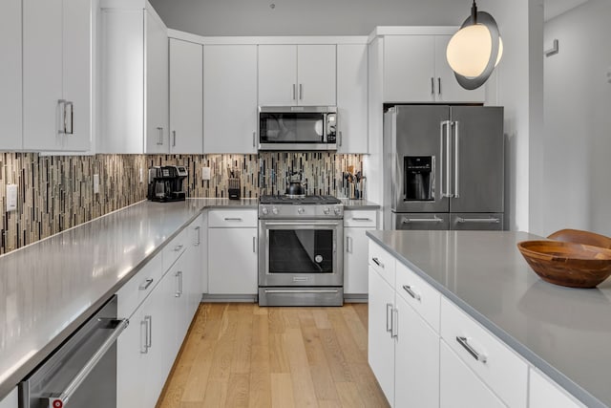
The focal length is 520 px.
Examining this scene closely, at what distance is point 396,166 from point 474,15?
6.44 ft

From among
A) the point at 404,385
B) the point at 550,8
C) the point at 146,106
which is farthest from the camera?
the point at 550,8

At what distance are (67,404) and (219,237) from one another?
3.25 m

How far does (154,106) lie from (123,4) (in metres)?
0.75

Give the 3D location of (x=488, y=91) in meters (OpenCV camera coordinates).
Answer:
(1.61, -0.99, 4.55)

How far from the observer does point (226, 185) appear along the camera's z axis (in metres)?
5.08

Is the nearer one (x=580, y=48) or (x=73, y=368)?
(x=73, y=368)

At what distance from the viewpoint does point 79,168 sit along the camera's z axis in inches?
121

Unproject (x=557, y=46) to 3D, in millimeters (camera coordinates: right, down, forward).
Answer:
(2665, -1669, 5477)

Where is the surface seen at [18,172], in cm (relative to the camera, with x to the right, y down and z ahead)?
(-128, -14, 230)

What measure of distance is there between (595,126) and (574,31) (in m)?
1.02

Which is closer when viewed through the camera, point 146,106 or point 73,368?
point 73,368

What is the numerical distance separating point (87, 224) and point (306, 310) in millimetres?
1980

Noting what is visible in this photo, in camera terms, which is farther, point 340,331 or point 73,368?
point 340,331

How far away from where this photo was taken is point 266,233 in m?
4.43

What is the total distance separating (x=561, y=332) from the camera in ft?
3.87

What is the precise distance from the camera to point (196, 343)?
353cm

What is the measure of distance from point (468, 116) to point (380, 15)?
5.29ft

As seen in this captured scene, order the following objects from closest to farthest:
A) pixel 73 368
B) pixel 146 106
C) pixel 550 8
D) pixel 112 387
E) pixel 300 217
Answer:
pixel 73 368 < pixel 112 387 < pixel 146 106 < pixel 300 217 < pixel 550 8

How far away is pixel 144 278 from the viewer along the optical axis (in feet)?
7.18

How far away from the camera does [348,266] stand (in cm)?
451

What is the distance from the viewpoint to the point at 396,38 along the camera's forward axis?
14.5 feet

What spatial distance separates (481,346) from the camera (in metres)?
1.36
